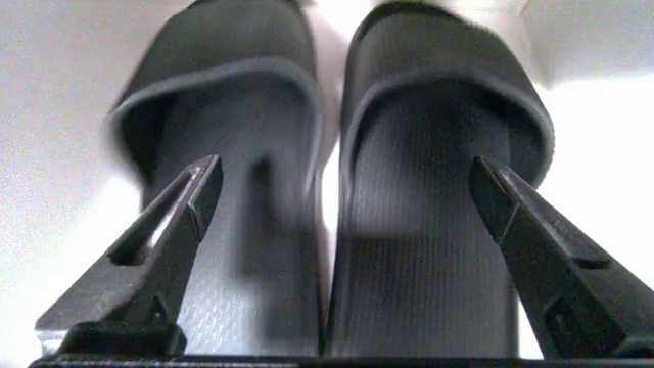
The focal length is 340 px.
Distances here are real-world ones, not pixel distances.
line length the spot at pixel (94,303) to the spot at pixel (195,187) = 5cm
estimated depth of the spot at pixel (198,191) = 11cm
shallower of the spot at pixel (102,281) and the spot at pixel (195,187) = the spot at pixel (102,281)
the spot at pixel (94,303) range from camera = 7cm
